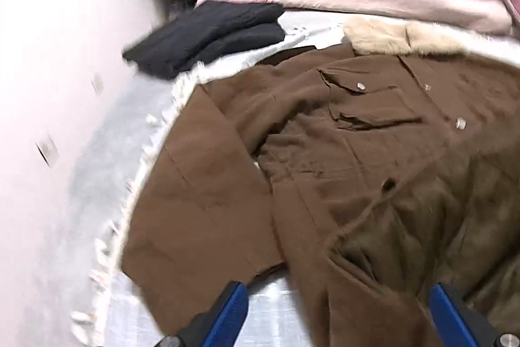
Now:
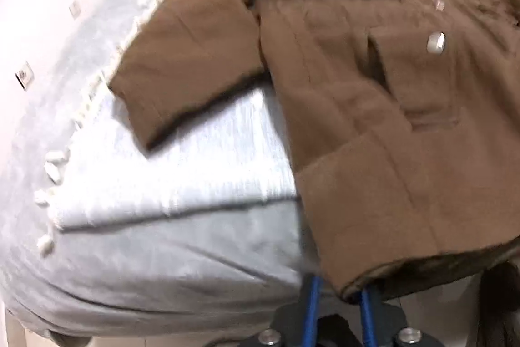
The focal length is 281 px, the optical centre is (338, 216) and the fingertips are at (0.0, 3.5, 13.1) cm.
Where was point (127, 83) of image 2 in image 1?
[139, 269]
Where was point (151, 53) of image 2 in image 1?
[159, 226]
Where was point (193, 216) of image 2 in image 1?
out of view
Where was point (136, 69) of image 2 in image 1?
[146, 248]
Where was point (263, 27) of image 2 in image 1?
[276, 200]
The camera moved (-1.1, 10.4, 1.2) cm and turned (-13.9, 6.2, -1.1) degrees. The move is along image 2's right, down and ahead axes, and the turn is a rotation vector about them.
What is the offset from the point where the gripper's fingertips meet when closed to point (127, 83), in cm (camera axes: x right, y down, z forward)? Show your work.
Match in image 1: (139, 269)
Lens distortion: too large to triangulate
Estimated depth ~ 16.5 cm
Right of the camera ~ -17.7 cm
Down from the camera ~ -11.2 cm
From the fingertips = (right, down, depth) - fingertips = (-17.7, -11.2, 16.5) - (0.0, 3.5, 13.1) = (-17.7, -14.7, 3.4) cm
Is that point where the fingertips would close? no
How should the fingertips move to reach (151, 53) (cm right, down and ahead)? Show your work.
Match in image 1: (159, 226)
Lens distortion: too large to triangulate
Estimated depth ~ 17.9 cm
Right of the camera ~ -16.9 cm
Down from the camera ~ -14.7 cm
From the fingertips = (right, down, depth) - fingertips = (-16.9, -14.7, 17.9) - (0.0, 3.5, 13.1) = (-16.9, -18.2, 4.8) cm
Is that point where the fingertips would close? no
